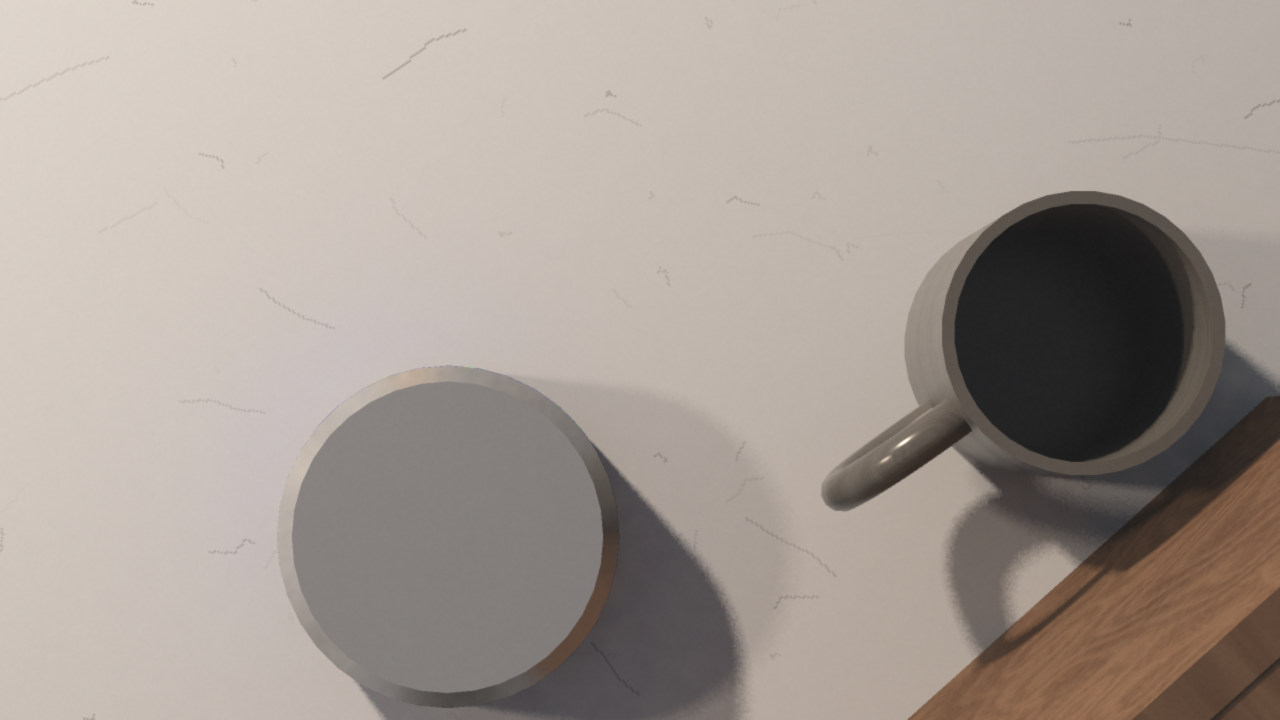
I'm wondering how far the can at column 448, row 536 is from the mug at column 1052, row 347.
16.4 centimetres.
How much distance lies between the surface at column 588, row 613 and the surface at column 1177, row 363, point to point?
15.7 centimetres.
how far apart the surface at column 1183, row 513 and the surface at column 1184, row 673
18.1 centimetres.
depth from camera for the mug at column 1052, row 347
88.3 centimetres.
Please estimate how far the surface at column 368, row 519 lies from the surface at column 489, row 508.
3.0 centimetres.
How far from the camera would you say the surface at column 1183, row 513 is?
82.2 centimetres.
